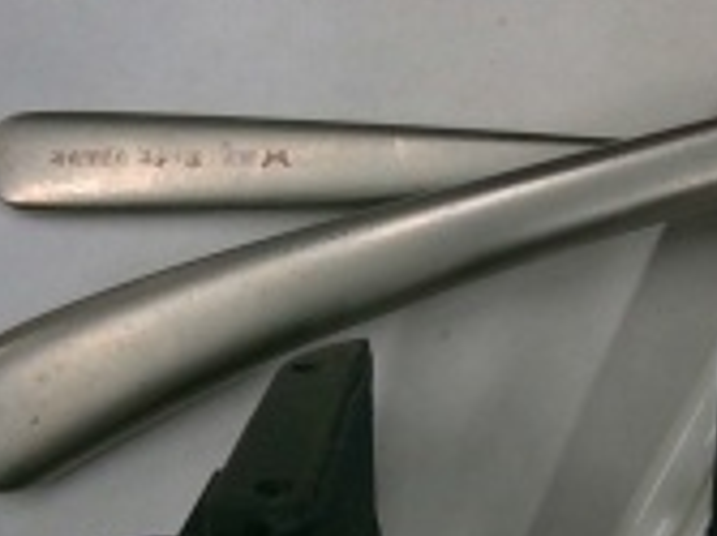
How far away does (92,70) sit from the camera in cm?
13.0

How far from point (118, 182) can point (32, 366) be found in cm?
2.6

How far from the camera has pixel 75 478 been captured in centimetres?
12.1

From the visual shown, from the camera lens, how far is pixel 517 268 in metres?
0.12

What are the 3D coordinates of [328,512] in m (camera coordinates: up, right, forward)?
(-0.019, -0.002, 0.073)

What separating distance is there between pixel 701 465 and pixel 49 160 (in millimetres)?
89

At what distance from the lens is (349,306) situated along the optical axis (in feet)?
0.40

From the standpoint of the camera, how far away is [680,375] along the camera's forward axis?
0.12 metres

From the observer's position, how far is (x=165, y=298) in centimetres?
12.4

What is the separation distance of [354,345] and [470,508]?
0.094 ft

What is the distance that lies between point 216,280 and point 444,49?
0.04 metres

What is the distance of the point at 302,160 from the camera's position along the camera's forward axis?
12.6cm

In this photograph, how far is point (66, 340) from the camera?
122 millimetres

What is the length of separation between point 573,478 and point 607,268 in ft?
0.10

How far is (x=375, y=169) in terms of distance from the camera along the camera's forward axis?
0.411 feet

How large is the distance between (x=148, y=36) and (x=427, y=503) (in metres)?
0.07

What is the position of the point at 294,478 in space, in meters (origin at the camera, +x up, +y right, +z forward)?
(-0.017, -0.005, 0.075)

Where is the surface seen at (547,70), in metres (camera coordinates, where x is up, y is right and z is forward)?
(0.027, 0.027, 0.131)
